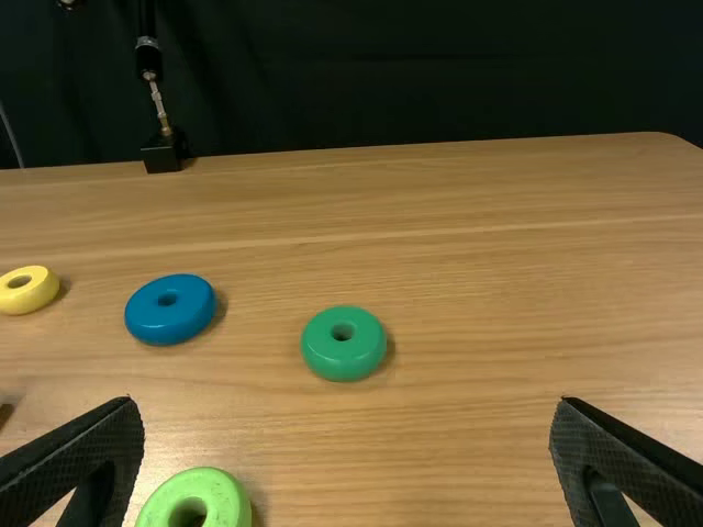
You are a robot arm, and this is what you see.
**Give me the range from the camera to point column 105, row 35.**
I'd estimate 61.0 cm.

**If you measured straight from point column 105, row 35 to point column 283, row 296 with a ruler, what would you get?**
Looks like 53.2 cm.

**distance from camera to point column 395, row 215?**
Depth: 44.6 cm.

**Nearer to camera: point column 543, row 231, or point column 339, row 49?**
Point column 543, row 231 is nearer the lens.

